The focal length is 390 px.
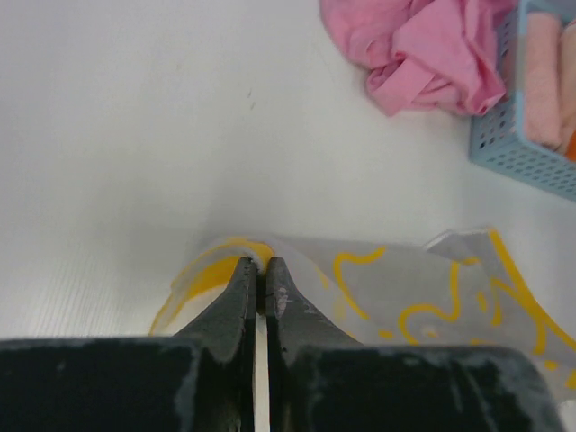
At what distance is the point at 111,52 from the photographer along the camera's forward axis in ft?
1.26

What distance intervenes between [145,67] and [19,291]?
244 millimetres

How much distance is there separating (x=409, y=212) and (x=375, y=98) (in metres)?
0.14

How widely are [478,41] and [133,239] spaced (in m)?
0.46

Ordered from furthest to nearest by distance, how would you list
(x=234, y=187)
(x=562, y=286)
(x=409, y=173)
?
(x=562, y=286), (x=409, y=173), (x=234, y=187)

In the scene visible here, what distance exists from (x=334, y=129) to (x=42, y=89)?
30.5 centimetres

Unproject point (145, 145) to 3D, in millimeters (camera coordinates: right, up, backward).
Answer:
(-141, 70, -378)

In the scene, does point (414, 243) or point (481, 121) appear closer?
point (414, 243)

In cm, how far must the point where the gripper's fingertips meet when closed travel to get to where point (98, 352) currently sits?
11.7

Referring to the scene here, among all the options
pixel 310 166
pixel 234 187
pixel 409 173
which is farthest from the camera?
pixel 409 173

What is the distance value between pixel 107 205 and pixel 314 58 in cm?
29.2

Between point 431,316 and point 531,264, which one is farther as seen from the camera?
point 531,264

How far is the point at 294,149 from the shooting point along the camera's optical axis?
0.43m

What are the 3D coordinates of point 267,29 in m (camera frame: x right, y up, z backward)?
(-0.024, 0.219, -0.455)

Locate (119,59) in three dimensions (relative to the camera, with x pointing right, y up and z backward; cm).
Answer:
(-17.2, 15.9, -38.6)

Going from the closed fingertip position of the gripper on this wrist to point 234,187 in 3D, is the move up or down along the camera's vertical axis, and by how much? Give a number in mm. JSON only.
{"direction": "up", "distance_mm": 48}

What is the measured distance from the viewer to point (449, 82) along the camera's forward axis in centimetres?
46.2

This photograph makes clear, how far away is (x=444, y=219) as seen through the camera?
0.48 m

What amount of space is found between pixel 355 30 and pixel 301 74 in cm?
8.9

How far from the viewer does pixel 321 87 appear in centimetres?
46.3

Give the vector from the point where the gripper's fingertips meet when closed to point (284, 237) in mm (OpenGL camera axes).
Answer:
(6, -3, -260)

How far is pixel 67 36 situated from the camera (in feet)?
1.23

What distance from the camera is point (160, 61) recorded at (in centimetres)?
40.1

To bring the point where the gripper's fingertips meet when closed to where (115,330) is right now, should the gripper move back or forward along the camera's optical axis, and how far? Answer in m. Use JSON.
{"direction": "forward", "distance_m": 0.187}

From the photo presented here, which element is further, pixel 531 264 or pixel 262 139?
pixel 531 264

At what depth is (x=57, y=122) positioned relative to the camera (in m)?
0.35

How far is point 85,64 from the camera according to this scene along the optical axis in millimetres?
374
